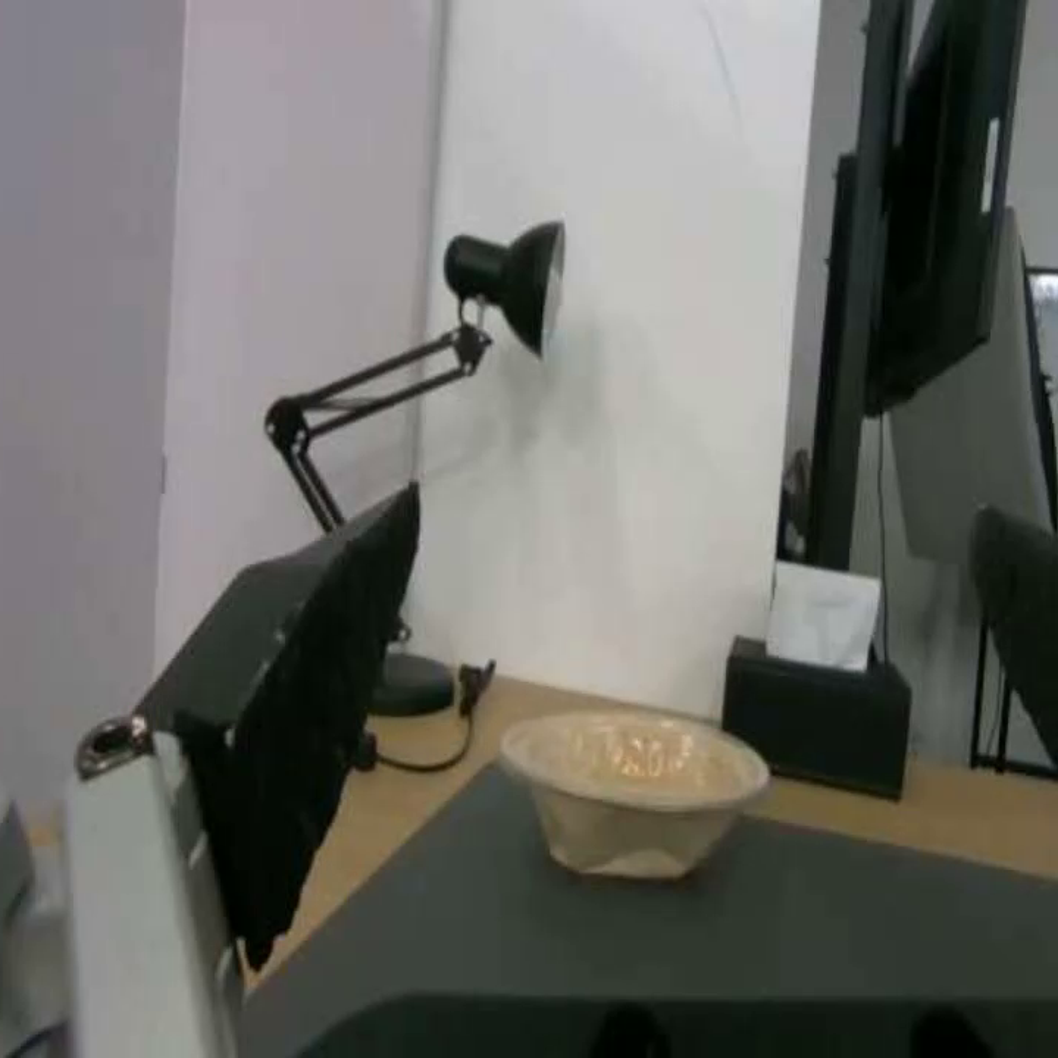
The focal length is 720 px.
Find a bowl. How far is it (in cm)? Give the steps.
Pixel: (660, 803)
Opposite edges: (532, 794), (760, 794)
Size in pixels = 760 - 532 = 228 px
Real size ~ 16.9 cm
Distance from the camera = focal length * real size / size in pixels = 720 * 16.9 / 228 = 53.4 cm
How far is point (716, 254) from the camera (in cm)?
96.0
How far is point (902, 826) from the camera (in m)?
0.703
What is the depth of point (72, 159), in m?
0.902
